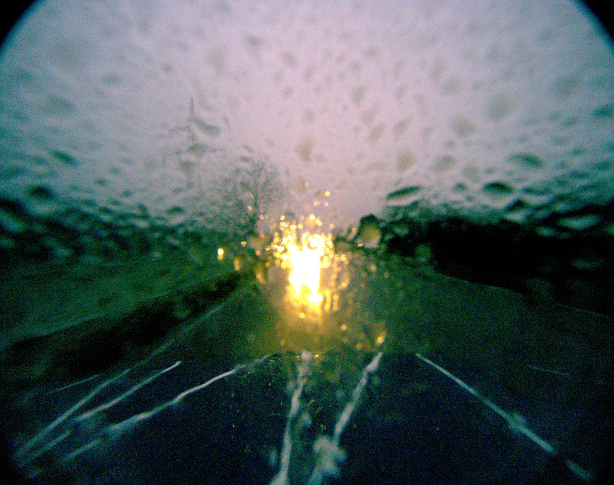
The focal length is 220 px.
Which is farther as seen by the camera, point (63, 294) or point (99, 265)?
point (99, 265)

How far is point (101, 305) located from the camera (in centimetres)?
1721

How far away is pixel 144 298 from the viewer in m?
19.2

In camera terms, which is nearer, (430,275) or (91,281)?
(430,275)

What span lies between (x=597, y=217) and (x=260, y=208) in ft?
88.3

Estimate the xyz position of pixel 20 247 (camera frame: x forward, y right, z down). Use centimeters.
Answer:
(7680, -10243, 97)

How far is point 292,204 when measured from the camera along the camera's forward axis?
2646 cm

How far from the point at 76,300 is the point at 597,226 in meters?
36.1

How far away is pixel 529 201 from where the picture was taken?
1477 cm

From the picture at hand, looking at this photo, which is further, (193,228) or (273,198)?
(193,228)

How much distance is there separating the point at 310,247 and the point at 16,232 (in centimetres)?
12084

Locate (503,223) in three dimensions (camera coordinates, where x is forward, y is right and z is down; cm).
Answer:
(1474, 1339, -143)

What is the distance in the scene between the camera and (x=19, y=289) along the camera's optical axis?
26743 millimetres

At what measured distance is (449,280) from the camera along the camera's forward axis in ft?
28.2

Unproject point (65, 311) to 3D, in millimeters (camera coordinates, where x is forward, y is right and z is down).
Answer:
(15963, -18002, 4938)

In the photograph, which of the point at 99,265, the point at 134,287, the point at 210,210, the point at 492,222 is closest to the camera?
the point at 492,222

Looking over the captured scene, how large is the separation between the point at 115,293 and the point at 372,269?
2657 centimetres

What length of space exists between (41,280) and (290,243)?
45916 mm

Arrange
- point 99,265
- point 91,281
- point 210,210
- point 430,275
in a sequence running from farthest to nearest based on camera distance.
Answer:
point 99,265, point 91,281, point 210,210, point 430,275

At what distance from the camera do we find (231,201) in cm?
2577

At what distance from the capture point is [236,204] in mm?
27415

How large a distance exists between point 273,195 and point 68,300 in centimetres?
2239

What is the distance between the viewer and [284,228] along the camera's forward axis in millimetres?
59167
